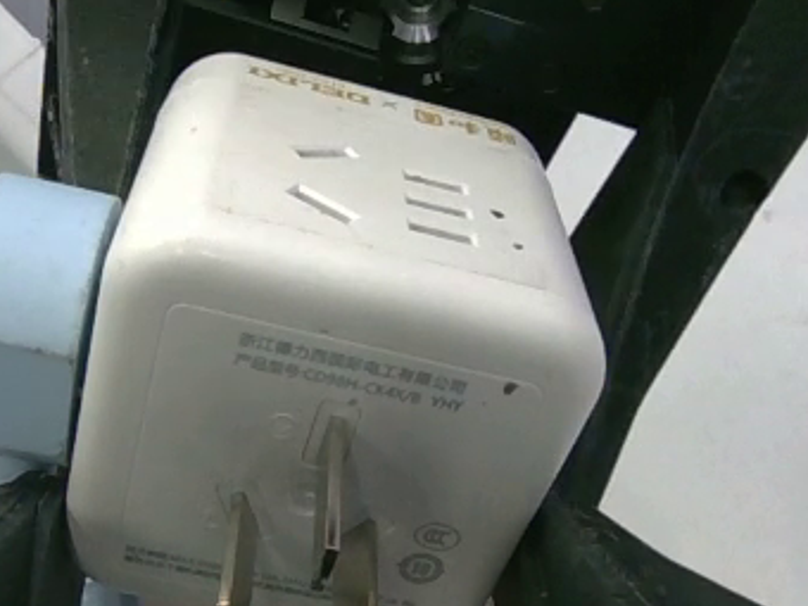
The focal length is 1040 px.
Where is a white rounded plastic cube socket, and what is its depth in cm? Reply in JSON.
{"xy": [341, 283], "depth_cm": 10.8}
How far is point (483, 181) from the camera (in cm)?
12.9
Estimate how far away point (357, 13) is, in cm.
18.4
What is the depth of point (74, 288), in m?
0.120
